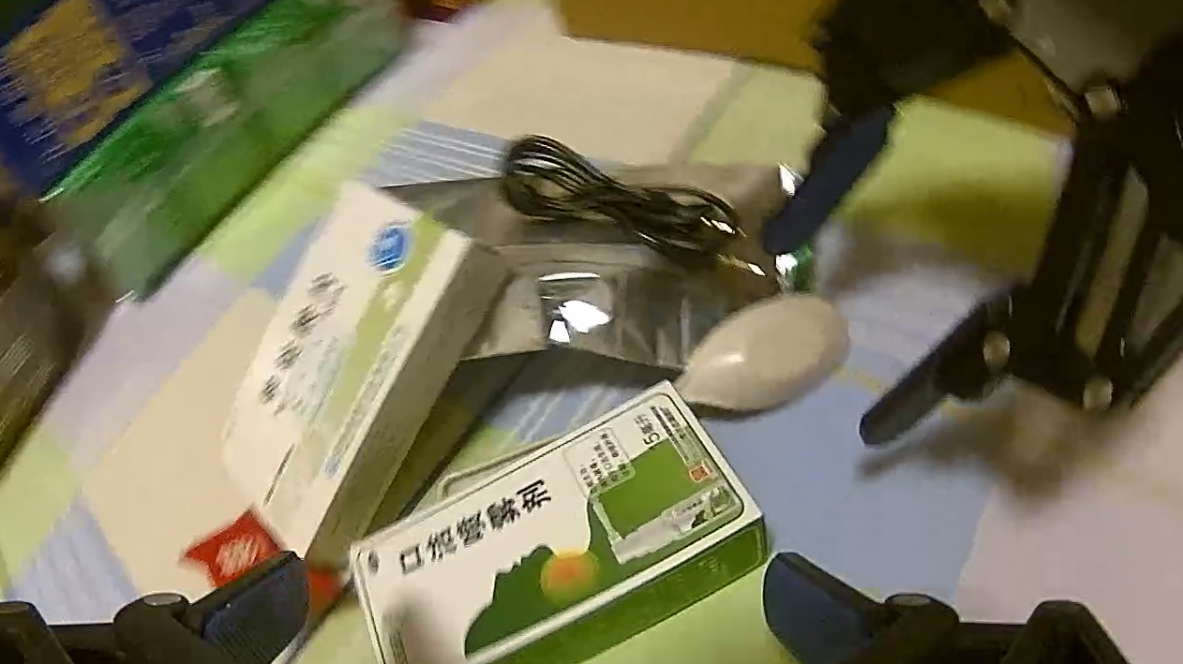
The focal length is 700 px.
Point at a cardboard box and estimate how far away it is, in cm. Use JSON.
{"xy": [626, 522], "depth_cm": 18.5}
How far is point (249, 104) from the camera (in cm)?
38.5
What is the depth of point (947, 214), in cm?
25.0
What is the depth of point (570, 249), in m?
0.227
